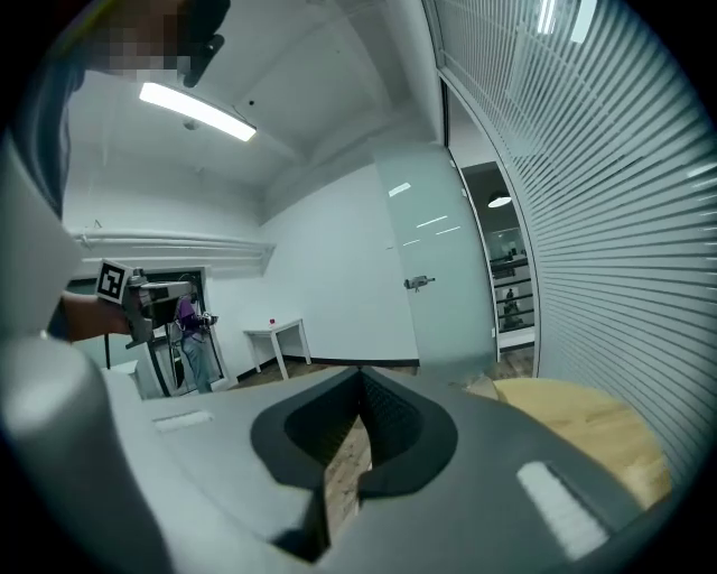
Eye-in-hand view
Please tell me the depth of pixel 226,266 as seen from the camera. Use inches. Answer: ~89.7 inches
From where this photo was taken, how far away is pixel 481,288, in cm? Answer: ~140.6 centimetres
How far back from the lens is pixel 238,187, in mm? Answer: ~2439 millimetres
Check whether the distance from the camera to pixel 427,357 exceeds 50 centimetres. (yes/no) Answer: yes
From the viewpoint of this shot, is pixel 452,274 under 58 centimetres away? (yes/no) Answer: no
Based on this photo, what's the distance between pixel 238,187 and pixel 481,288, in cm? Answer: ~394.7 centimetres
